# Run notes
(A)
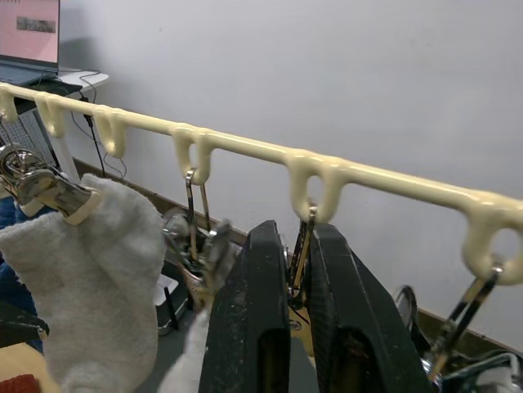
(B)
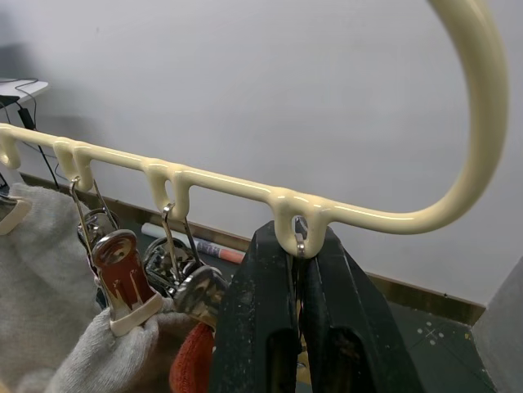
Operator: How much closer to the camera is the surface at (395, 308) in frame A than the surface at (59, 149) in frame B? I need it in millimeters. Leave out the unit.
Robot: 35
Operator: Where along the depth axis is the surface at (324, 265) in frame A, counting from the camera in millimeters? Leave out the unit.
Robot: 74
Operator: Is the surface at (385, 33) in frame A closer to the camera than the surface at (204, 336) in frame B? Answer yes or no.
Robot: No
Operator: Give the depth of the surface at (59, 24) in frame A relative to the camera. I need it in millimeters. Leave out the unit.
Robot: 933
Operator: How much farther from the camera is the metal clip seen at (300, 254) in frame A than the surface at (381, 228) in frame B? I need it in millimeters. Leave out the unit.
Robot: 21
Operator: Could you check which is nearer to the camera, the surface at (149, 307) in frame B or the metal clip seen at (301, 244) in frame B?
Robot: metal clip seen at (301, 244) in frame B
